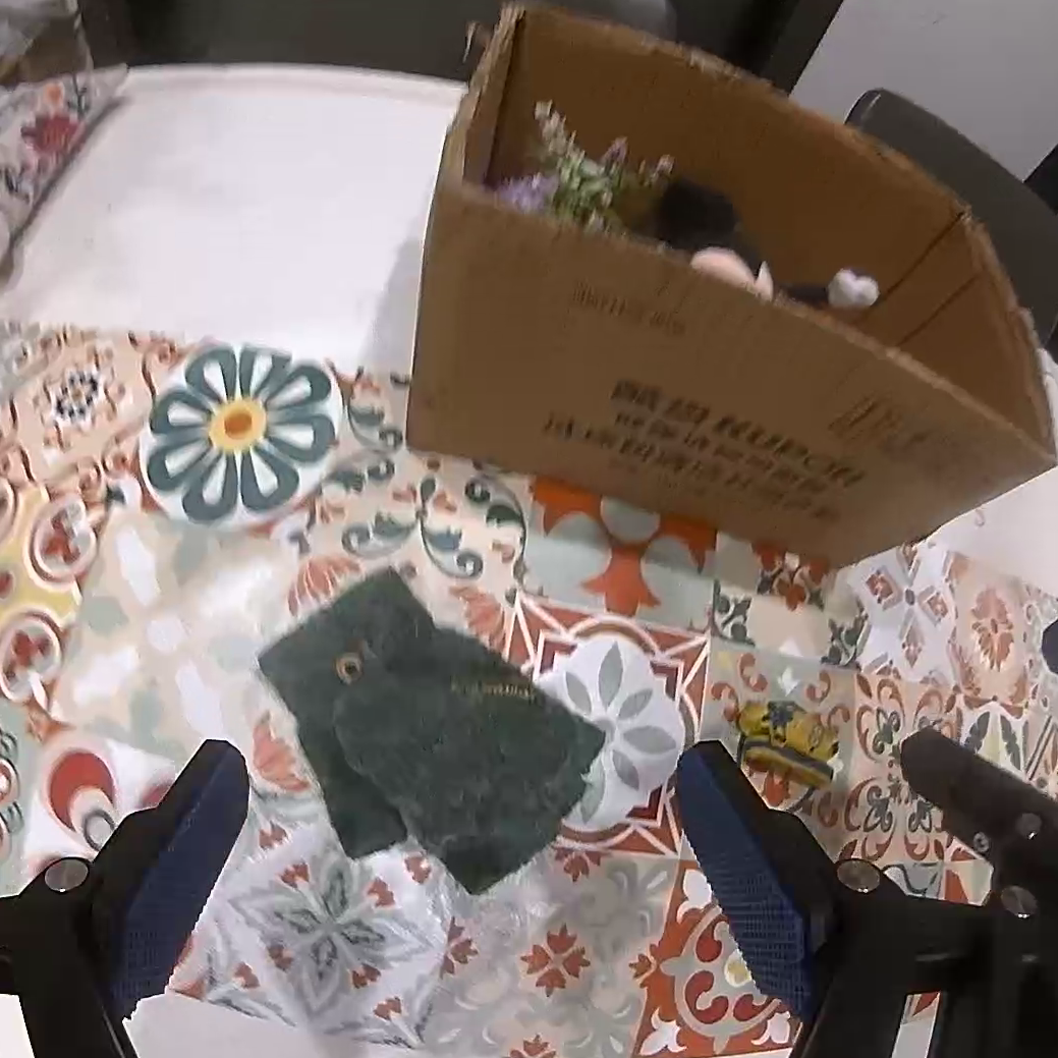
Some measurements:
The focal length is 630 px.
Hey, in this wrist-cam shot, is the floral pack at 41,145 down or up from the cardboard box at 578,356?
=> up
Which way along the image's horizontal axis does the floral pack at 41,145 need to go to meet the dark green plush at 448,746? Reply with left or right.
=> right
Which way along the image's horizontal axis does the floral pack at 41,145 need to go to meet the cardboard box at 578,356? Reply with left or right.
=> right
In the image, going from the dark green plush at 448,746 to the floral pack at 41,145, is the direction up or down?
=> up
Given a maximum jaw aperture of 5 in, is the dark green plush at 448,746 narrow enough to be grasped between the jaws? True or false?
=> true
